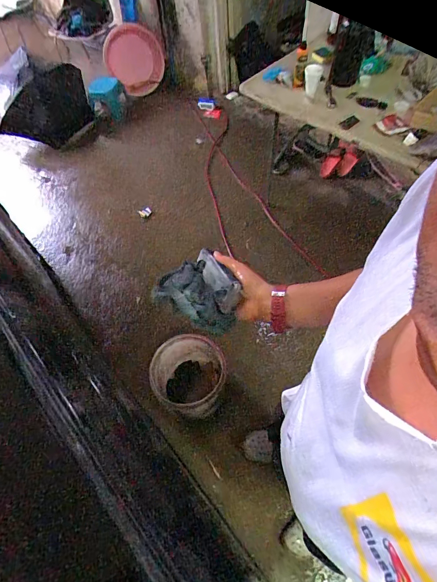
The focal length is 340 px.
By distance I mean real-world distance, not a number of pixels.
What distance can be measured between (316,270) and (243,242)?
519 mm

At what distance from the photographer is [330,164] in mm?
2117

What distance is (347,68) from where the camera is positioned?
155.8 cm

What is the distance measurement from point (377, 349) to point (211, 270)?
1.322ft

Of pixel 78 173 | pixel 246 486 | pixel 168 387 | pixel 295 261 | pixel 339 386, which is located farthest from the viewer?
pixel 78 173

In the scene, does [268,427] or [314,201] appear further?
[314,201]

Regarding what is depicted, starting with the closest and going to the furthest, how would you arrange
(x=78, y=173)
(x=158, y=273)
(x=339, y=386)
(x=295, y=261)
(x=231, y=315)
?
(x=339, y=386)
(x=231, y=315)
(x=158, y=273)
(x=295, y=261)
(x=78, y=173)

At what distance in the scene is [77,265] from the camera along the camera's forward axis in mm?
2078

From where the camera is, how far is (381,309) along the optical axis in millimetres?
291

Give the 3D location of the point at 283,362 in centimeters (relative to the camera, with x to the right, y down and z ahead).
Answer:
(28.3, 31.5, 148.9)

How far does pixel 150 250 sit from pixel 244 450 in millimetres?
1306

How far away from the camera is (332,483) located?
34.6cm

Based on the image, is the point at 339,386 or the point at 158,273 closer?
the point at 339,386

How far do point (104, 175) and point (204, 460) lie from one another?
2153mm

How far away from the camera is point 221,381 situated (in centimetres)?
140.1

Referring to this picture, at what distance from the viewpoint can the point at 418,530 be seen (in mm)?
225

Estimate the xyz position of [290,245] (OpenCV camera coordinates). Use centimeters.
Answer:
(46.2, -29.0, 218.5)

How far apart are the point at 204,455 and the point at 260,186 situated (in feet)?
4.974

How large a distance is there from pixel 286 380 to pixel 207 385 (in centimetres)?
34.9

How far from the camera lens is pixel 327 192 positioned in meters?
2.176

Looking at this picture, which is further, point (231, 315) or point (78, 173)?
point (78, 173)

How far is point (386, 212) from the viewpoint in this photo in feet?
7.150

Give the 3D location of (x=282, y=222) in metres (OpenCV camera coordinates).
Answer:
(0.410, -0.443, 2.189)
